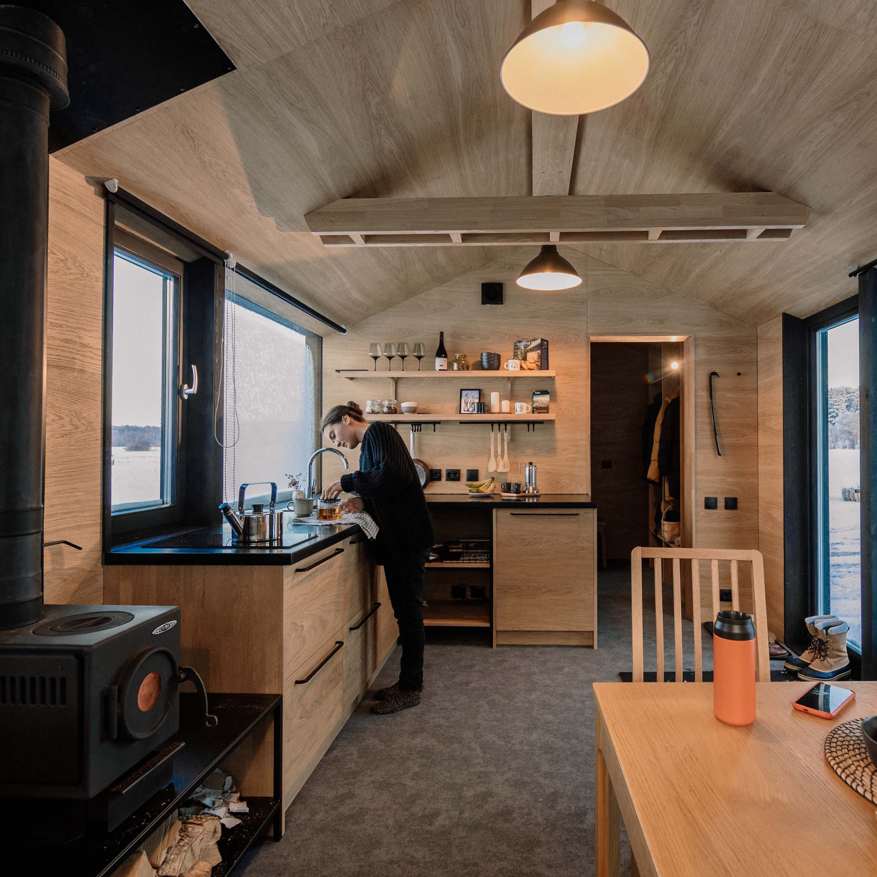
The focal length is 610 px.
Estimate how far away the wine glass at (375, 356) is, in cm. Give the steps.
Edges: (375, 342), (375, 371)
Physical size across the view ≈ 20.0 cm
Apparent size = 371 - 342 = 29 px
Distance = focal length × physical size / apparent size = 610 × 20.0 / 29 = 420.7 cm
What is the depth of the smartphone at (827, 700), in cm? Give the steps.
Edges: (792, 705), (854, 693)
Physical size across the view ≈ 12.9 cm
Apparent size = √((854 - 792)² + (705 - 693)²) = 63 px
Distance = focal length × physical size / apparent size = 610 × 12.9 / 63 = 124.9 cm
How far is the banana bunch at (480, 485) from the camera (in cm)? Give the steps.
Edges: (465, 485), (494, 481)
Physical size across the view ≈ 20.7 cm
Apparent size = √((494 - 465)² + (485 - 481)²) = 29 px
Distance = focal length × physical size / apparent size = 610 × 20.7 / 29 = 435.4 cm
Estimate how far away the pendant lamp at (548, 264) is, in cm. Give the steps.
Edges: (516, 280), (581, 280)
Physical size across the view ≈ 34.2 cm
Apparent size = 581 - 516 = 65 px
Distance = focal length × physical size / apparent size = 610 × 34.2 / 65 = 321.0 cm
